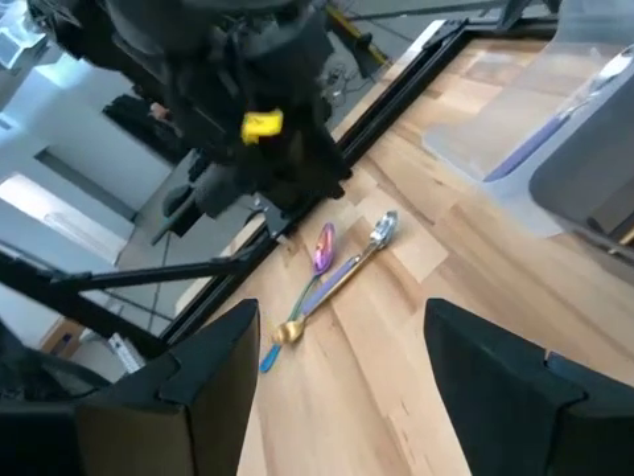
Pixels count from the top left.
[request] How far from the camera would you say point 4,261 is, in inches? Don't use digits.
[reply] Twenty-four inches
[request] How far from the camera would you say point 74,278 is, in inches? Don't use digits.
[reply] Twenty-six inches
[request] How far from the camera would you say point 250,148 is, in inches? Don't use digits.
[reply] Eleven inches
